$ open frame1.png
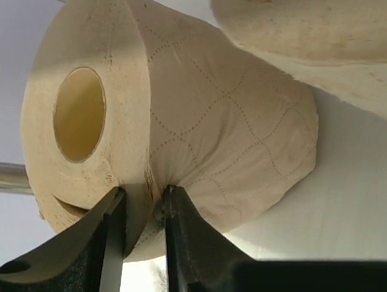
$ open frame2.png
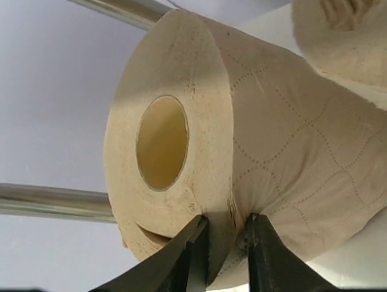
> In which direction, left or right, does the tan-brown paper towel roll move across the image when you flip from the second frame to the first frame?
Left
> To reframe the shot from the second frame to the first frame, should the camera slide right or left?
Right
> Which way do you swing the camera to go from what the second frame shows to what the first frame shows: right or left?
Right
